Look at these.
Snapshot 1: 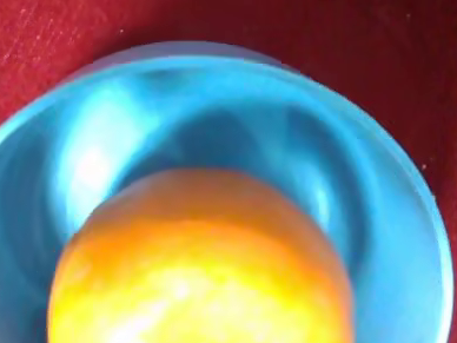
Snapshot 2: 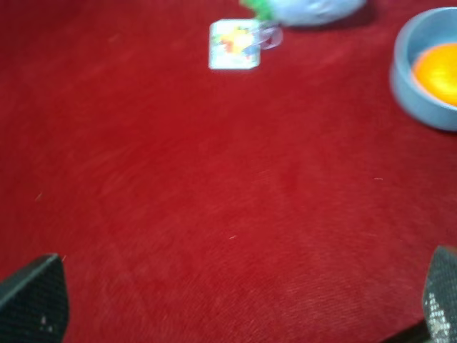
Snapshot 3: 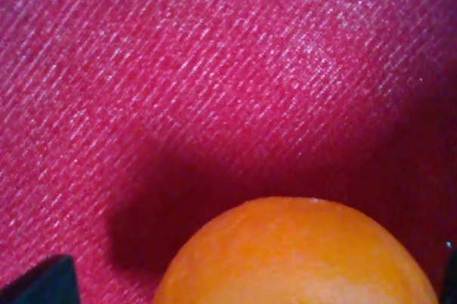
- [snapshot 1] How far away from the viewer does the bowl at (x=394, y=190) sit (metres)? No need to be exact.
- It's 0.18 m away.
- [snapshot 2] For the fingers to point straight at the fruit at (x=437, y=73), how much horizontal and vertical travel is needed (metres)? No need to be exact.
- Approximately 0.18 m right and 0.00 m up.
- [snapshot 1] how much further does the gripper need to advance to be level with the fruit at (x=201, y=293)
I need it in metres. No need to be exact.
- Something like 0.02 m.
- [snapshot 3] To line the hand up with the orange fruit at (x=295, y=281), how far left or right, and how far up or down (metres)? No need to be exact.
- About 0.01 m right and 0.02 m up.
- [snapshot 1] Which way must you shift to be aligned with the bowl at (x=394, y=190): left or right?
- Confirmed: right.
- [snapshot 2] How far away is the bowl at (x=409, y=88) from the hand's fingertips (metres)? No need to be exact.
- About 0.35 m straight-line.
